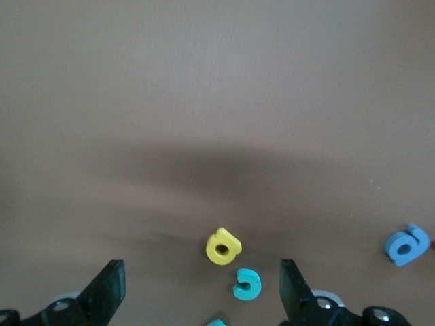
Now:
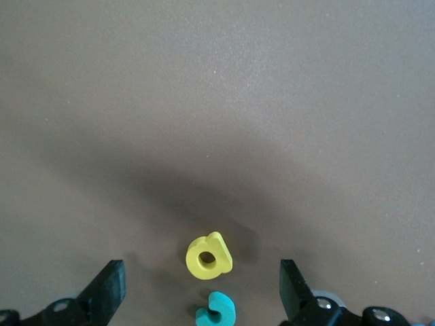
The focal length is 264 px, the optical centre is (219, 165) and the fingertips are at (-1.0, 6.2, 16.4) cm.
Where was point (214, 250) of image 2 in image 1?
[224, 241]
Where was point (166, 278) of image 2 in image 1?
[197, 269]
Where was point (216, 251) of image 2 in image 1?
[226, 242]
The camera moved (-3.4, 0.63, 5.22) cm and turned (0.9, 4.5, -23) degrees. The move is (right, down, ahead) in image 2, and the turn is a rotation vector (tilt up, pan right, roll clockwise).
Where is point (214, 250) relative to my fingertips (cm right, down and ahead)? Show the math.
In image 1: (224, 241)
Lens distortion: small
Without the rotation = (224, 241) rotated by (-0.9, -4.5, 23) degrees = (172, 238)
Disparity in x = 172 - 214 = -42 px
Pixels from centre = 172 - 219 = -47 px
Depth = (focal length · move right - pixels from centre · move ahead) / disparity = (264 · (-3.4) - (-47) · 5.22) / (-42) = (-897.6 - (-245.34)) / (-42) = -652.26 / (-42) = 15.5 cm
Right of the camera = (x - centre x) · depth / focal length = (214 - 219) · 15.5 / 264 = -0.3 cm
Down from the camera = (y - centre y) · depth / focal length = (250 - 165) · 15.5 / 264 = 5.0 cm
From the fingertips = (right, down, depth) - fingertips = (-0.3, 5.0, 15.5) - (-1.0, 6.2, 16.4) = (0.7, -1.2, -0.9) cm
Between the fingers? maybe
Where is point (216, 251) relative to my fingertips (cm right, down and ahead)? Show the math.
In image 1: (226, 242)
Lens distortion: small
Without the rotation = (226, 242) rotated by (-0.9, -4.5, 23) degrees = (174, 239)
Disparity in x = 174 - 216 = -42 px
Pixels from centre = 174 - 219 = -45 px
Depth = (focal length · move right - pixels from centre · move ahead) / disparity = (264 · (-3.4) - (-45) · 5.22) / (-42) = (-897.6 - (-234.9)) / (-42) = -662.7 / (-42) = 15.8 cm
Right of the camera = (x - centre x) · depth / focal length = (216 - 219) · 15.8 / 264 = -0.2 cm
Down from the camera = (y - centre y) · depth / focal length = (251 - 165) · 15.8 / 264 = 5.1 cm
From the fingertips = (right, down, depth) - fingertips = (-0.2, 5.1, 15.8) - (-1.0, 6.2, 16.4) = (0.8, -1.1, -0.6) cm
Between the fingers? maybe
